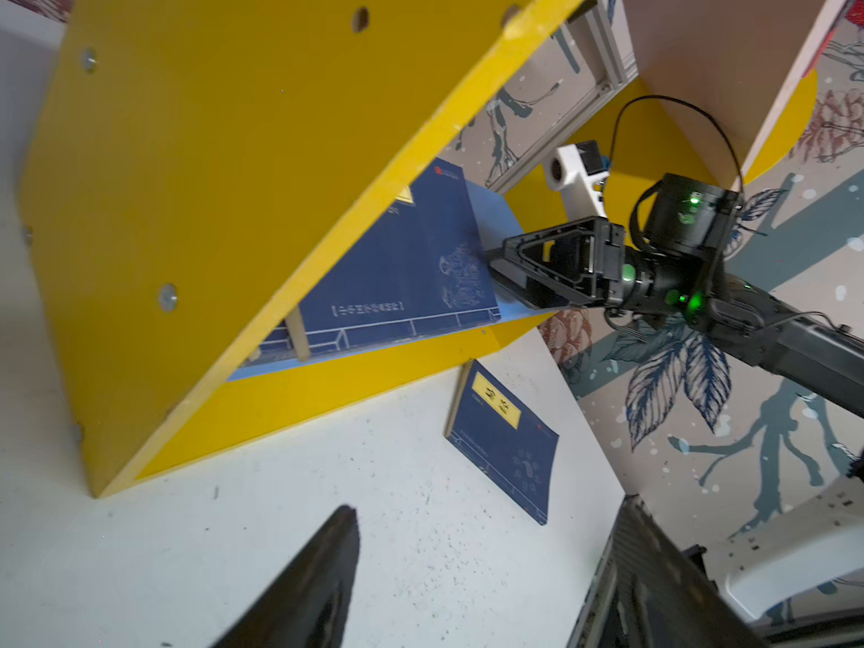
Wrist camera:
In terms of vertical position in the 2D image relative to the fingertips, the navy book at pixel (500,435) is further up.
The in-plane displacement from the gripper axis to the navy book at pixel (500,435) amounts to 2.5 cm right and 29.0 cm down.
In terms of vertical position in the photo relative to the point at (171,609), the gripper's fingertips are further up.
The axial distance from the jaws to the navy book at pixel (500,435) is 32.3 cm.
